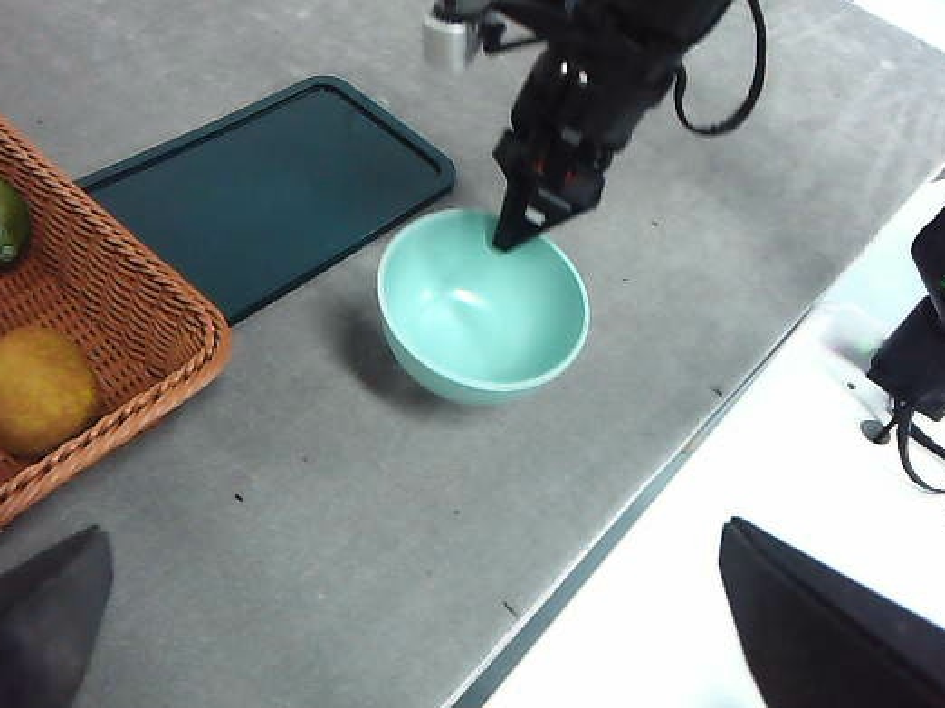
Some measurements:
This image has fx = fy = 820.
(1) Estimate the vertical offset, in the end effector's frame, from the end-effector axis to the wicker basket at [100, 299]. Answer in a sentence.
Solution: It's 75 millimeters down in the gripper's frame.
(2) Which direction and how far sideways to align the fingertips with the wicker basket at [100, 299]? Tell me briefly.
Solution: For the wicker basket: 191 millimeters left.
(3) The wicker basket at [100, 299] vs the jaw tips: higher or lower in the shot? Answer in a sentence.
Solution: In the shot, the wicker basket at [100, 299] appears higher than the jaw tips.
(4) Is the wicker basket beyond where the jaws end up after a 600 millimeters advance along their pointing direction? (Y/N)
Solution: N
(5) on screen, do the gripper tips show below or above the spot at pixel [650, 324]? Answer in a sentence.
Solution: The gripper tips appear below the spot at pixel [650, 324] in the photo.
